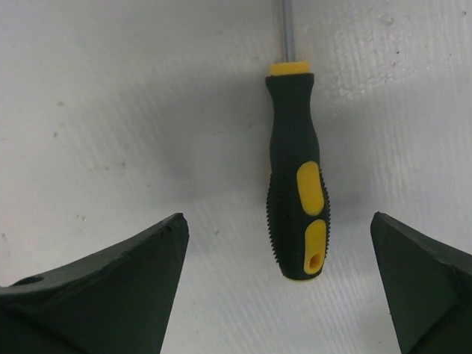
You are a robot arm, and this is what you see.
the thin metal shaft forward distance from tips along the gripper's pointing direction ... 2.3 inches.
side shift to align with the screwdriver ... 0.3 inches right.
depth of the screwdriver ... 5.6 inches.
